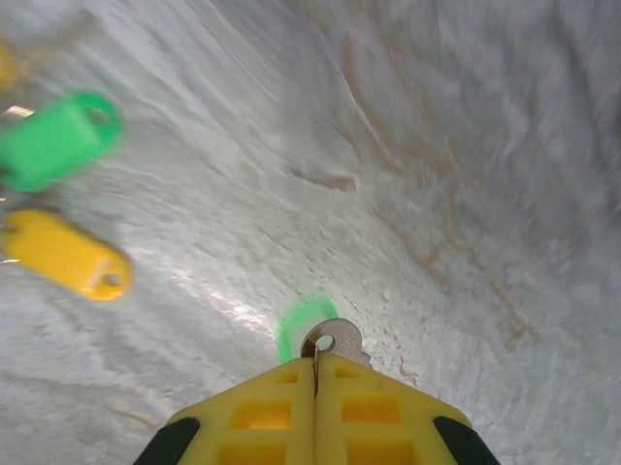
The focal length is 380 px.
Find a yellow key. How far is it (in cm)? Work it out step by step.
Position in the image: (64, 254)
Opposite edges: (6, 222), (129, 287)
Apparent size = sqrt((129 - 6)**2 + (287 - 222)**2) = 139 px
Actual size ~ 5.0 cm
Depth = focal length * actual size / apparent size = 380 * 5.0 / 139 = 13.7 cm
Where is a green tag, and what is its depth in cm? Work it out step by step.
Position in the image: (300, 325)
Opposite edges: (277, 349), (327, 298)
Apparent size = sqrt((327 - 277)**2 + (349 - 298)**2) = 71 px
Actual size ~ 3.0 cm
Depth = focal length * actual size / apparent size = 380 * 3.0 / 71 = 16.1 cm
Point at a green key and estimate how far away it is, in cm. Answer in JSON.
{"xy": [58, 137], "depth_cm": 13.4}
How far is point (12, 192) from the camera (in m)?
0.14
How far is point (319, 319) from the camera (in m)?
0.15
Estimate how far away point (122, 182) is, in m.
0.14
